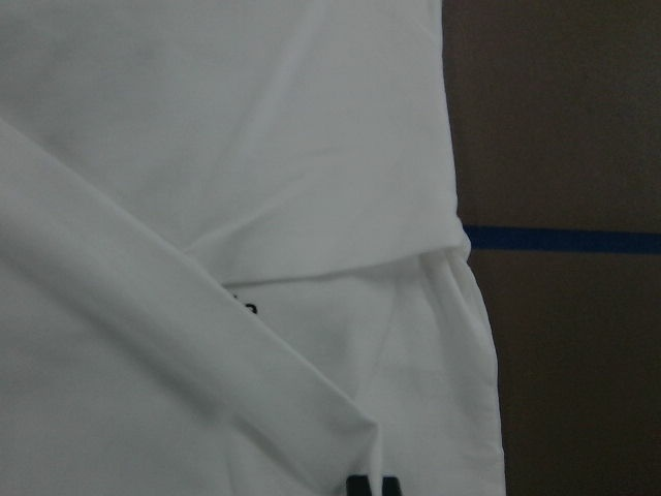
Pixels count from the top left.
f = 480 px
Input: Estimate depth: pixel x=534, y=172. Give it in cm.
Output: 21.1
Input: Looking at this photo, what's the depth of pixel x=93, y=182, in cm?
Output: 15.6
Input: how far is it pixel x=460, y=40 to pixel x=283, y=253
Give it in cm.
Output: 12.6
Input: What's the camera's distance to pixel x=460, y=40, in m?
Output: 0.212
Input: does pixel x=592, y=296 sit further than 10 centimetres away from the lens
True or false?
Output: True.
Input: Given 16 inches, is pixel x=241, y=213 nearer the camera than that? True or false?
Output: True.
